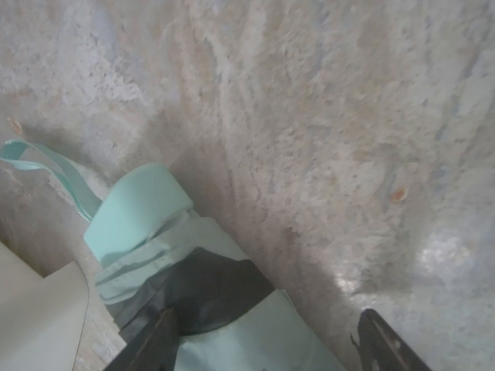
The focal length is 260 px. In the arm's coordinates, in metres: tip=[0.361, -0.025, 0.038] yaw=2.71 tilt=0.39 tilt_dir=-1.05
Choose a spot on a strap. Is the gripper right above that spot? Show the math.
Strap: pixel (13, 147)
Going straight down, the gripper lands at: (282, 281)
Error right in the image ~ -0.162 m
Error up in the image ~ 0.048 m
Image right, in the arm's axes = (cos(yaw), sin(yaw)) = (cos(2.71), sin(2.71)) = (-0.908, 0.418)
Image up, in the arm's axes = (-sin(yaw), cos(yaw)) = (-0.418, -0.908)
Move = error right * image right + error up * image up = -0.162 * (-0.908, 0.418) + 0.048 * (-0.418, -0.908) = (0.127, -0.111) m
Goal = tip + move = (0.361, -0.025) + (0.127, -0.111) = (0.488, -0.136) m
Length of the move = sqrt(0.127**2 + (-0.111)**2) = 0.169 m
Lined up (within 0.02 m)? 0.169 >= 0.02, so no
